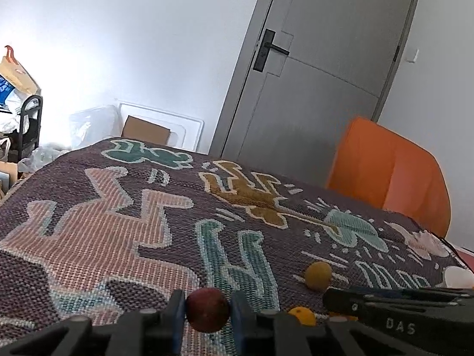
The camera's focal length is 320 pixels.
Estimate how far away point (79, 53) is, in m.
1.43
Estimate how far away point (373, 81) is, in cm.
152.2
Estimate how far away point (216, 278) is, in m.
0.25
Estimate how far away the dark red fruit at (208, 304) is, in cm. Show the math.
Physical size ≈ 2.0 cm
Opposite edges: (208, 287), (208, 333)
Size in pixels = 333 - 287 = 46 px
Depth = focal length · physical size / size in pixels = 320 · 2.0 / 46 = 13.9 cm
